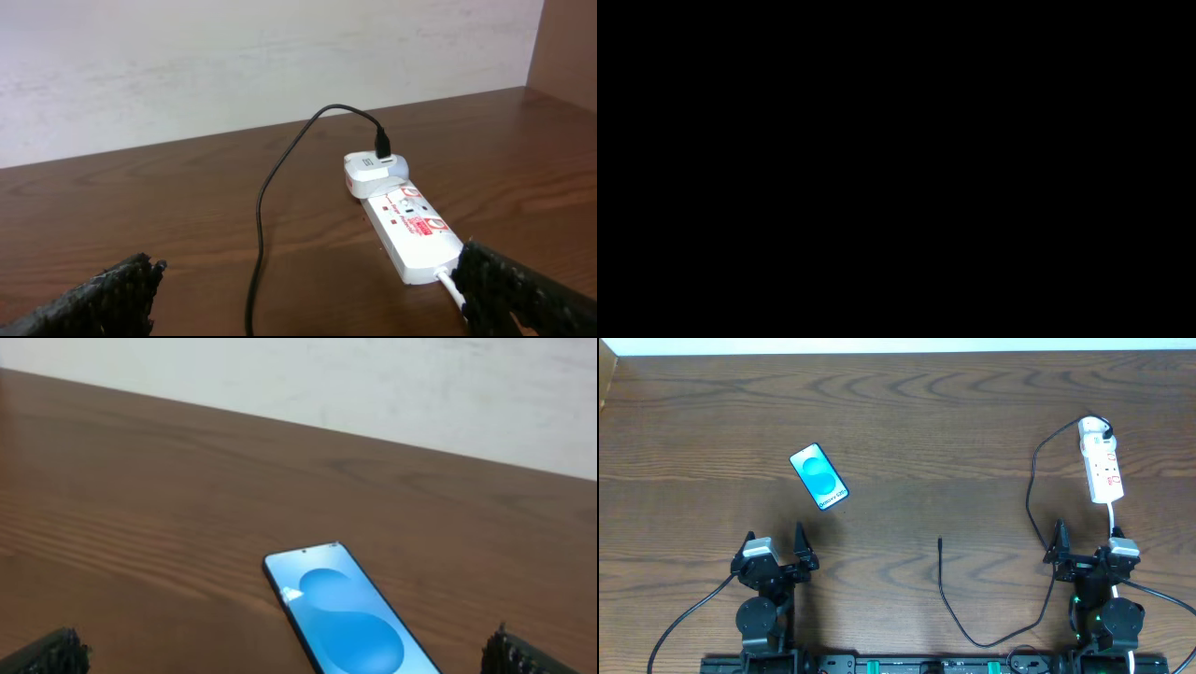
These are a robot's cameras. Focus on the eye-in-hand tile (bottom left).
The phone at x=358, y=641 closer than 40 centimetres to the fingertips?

Yep

